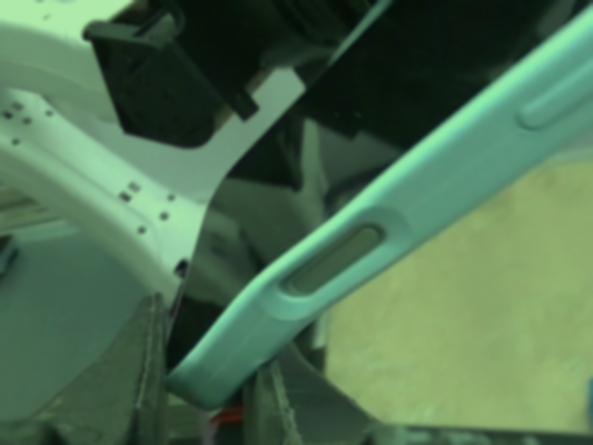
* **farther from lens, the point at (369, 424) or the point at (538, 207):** The point at (538, 207)
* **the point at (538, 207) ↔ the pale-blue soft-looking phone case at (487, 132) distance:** 545 millimeters
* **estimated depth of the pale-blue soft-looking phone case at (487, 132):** 76 millimeters
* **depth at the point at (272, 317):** 99 millimeters
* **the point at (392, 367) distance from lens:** 494 millimeters
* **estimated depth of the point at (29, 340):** 629 millimeters
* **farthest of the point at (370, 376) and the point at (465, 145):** The point at (370, 376)
